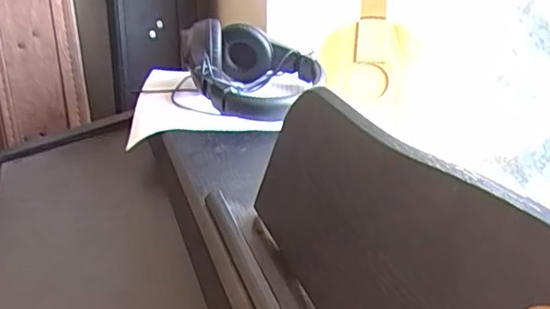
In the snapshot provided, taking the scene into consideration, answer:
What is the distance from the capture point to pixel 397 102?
2.582 feet

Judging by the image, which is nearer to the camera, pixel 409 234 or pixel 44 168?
pixel 409 234

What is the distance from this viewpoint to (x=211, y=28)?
2.299ft

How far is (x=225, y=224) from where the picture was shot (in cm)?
44.8

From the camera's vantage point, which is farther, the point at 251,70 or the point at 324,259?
the point at 251,70

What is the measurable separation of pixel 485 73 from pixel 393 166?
56.2cm

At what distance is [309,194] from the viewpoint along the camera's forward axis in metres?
0.400

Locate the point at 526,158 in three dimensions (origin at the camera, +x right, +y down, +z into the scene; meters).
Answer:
(0.393, 0.006, 0.851)

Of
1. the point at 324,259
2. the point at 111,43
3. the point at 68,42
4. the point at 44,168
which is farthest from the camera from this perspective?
the point at 111,43

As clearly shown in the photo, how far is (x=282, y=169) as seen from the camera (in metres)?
0.443

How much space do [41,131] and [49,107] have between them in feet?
0.174

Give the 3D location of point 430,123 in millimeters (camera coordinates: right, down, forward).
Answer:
(239, -48, 835)

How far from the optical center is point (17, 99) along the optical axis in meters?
1.070

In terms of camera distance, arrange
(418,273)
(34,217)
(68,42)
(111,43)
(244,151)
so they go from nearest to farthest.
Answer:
(418,273), (244,151), (34,217), (68,42), (111,43)

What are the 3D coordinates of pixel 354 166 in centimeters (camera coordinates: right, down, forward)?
(5.2, 0.8, 35.6)

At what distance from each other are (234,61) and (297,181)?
1.263 ft

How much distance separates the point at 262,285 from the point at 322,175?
0.088m

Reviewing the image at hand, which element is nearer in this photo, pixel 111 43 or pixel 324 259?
pixel 324 259

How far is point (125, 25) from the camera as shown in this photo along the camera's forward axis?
1142 millimetres

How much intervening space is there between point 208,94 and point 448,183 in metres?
0.433

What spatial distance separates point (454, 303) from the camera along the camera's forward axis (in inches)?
10.12

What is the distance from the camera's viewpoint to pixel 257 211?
45.9 centimetres

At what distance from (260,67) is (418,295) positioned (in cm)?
54.2
